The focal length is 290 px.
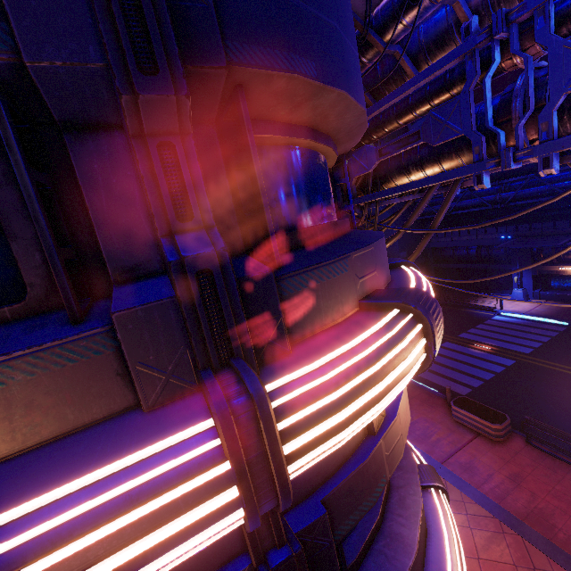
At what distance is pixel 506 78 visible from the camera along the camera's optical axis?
85.3ft

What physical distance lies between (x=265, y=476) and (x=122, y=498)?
771mm

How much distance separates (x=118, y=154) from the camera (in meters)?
2.30

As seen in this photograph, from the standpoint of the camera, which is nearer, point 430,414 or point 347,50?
point 347,50

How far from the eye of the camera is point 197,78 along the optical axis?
81.4 inches

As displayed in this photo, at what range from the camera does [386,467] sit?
3654 mm

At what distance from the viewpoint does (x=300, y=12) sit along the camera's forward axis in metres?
2.60

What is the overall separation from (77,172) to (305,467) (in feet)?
9.08

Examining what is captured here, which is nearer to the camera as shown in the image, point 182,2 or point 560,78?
point 182,2

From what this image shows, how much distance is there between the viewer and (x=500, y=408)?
14.1 meters

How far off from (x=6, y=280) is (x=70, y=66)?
1.70 meters

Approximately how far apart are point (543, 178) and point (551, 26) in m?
24.3

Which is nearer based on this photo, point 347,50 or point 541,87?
point 347,50

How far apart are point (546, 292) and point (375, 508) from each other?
28.8 meters

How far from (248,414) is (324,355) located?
85 centimetres

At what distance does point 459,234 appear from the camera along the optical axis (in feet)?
97.3

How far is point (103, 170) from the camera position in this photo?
2.26m

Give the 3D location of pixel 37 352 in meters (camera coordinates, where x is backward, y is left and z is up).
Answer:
(-1.85, 1.61, -0.44)

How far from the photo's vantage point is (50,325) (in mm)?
2076

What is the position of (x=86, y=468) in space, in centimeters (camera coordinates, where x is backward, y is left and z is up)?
(-158, 110, -102)

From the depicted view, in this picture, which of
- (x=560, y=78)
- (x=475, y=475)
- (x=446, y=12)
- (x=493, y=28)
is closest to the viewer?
(x=560, y=78)

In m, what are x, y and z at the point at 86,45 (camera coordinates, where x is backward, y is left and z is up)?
(-1.72, 1.20, 1.44)

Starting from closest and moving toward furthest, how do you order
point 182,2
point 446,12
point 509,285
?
1. point 182,2
2. point 446,12
3. point 509,285
